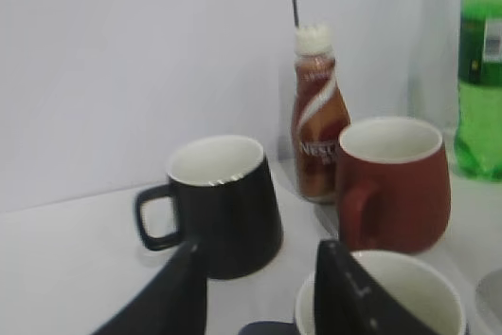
Can I get the width of the cup located at (220, 188)?
Answer:
Approximately 11 centimeters
Give me the depth of the cup located at (220, 188).
Answer:
Approximately 34 centimeters
